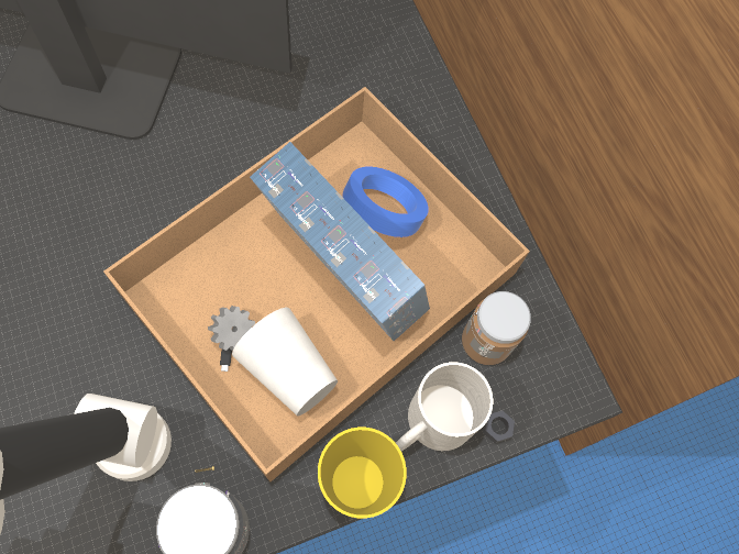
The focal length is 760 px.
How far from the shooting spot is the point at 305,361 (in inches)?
33.23

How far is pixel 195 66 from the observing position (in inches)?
42.02

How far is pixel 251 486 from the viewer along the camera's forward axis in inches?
34.17

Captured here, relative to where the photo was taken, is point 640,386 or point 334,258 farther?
point 640,386

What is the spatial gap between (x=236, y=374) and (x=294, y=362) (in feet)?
0.348

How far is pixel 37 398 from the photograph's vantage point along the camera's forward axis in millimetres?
889

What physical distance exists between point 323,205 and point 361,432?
0.815ft

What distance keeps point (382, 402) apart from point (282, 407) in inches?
4.70

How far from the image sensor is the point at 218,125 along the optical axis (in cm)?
103.5

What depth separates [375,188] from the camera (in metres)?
0.992

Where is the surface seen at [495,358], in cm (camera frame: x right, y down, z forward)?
(14.9, 9.7, 90.3)

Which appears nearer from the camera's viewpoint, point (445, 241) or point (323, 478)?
point (323, 478)

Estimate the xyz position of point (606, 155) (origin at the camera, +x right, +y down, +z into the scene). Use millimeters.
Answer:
(348, -178, 1124)

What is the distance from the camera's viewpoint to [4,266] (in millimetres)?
945

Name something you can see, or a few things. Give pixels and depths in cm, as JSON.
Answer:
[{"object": "cup", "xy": [286, 361], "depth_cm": 83.9}, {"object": "box", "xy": [342, 241], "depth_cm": 82.2}, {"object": "jar", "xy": [496, 328], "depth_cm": 84.4}]

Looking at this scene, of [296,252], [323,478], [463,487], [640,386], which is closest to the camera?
[323,478]

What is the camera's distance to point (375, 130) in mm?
1031

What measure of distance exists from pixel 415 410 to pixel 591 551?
993 mm
